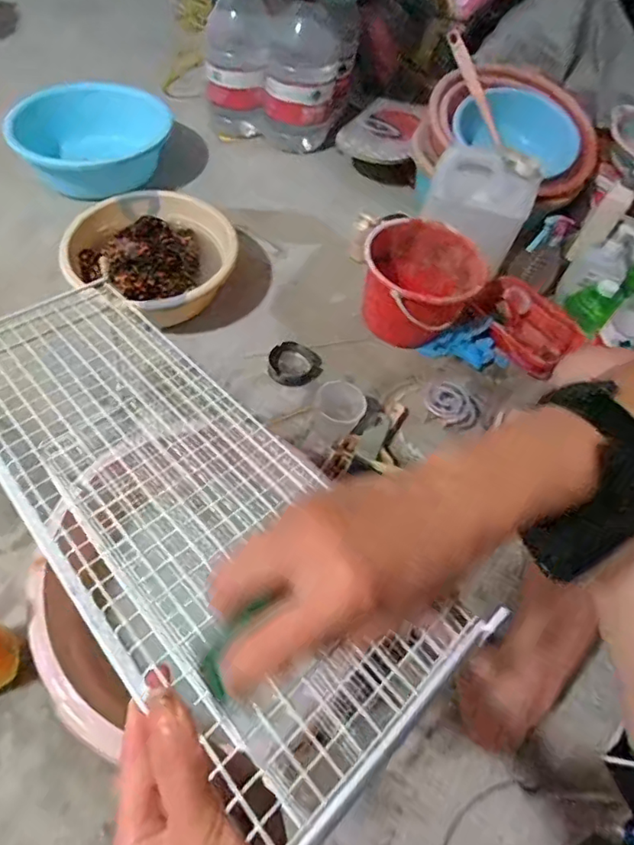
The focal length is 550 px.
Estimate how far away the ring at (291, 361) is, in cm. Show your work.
Edges: (267, 365), (322, 365)
Real span ≈ 9.9 cm
Span in the image = 322 − 267 = 55 px
Depth = focal length × real span / span in the image = 550 × 9.9 / 55 = 99.0 cm
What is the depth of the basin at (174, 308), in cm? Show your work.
Edges: (76, 216), (222, 286)
Real span ≈ 31.0 cm
Span in the image = √((222 − 76)² + (286 − 216)²) = 162 px
Depth = focal length × real span / span in the image = 550 × 31.0 / 162 = 105.2 cm
